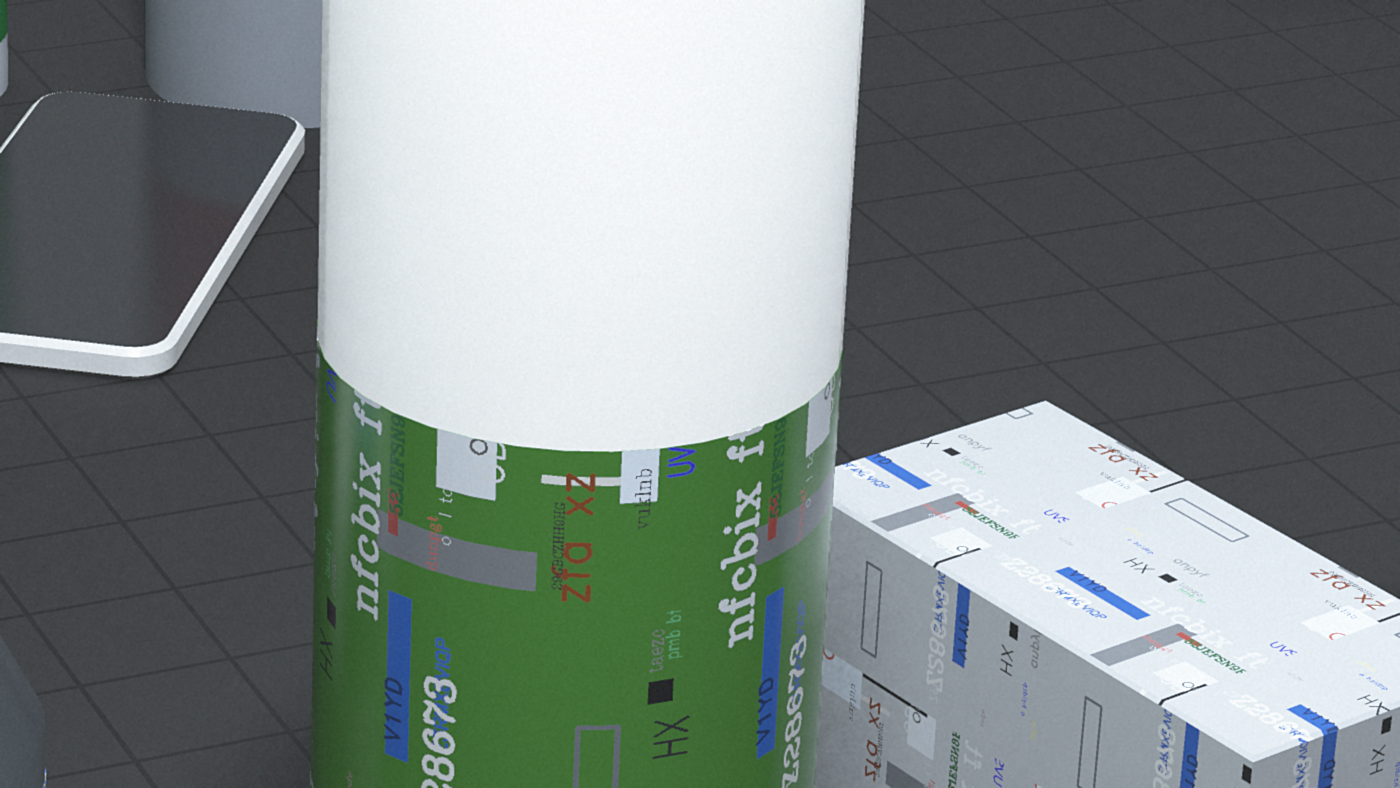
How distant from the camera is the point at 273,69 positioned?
131.7 centimetres

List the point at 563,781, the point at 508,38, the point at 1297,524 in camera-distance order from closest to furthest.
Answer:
1. the point at 508,38
2. the point at 563,781
3. the point at 1297,524

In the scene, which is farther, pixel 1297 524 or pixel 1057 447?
pixel 1297 524

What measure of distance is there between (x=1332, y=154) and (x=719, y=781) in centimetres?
52.9

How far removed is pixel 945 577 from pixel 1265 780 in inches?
3.32

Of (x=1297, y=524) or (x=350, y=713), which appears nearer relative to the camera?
(x=350, y=713)

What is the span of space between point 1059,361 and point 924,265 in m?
0.06

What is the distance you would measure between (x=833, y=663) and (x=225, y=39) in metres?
0.38

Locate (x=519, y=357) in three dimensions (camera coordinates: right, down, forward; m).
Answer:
(-0.029, -0.006, 0.810)

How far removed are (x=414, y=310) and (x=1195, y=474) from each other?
38.7 centimetres

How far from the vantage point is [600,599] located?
32.62 inches

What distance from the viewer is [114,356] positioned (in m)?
1.18

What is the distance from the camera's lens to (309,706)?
1052 millimetres

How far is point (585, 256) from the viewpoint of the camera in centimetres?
80.2

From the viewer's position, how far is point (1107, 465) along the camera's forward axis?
1.00 metres

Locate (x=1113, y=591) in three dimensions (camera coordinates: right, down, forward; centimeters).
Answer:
(7.8, 3.7, 95.7)

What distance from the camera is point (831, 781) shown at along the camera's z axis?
100.8 centimetres

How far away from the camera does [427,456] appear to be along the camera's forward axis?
2.706 ft

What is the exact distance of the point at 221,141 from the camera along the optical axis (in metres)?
1.29

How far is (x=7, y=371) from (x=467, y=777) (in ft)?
1.21

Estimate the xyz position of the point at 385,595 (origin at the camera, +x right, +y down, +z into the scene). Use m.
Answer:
(-0.052, 0.033, 0.842)

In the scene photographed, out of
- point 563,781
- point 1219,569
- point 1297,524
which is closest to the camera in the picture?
point 563,781

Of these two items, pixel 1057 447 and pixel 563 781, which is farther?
pixel 1057 447
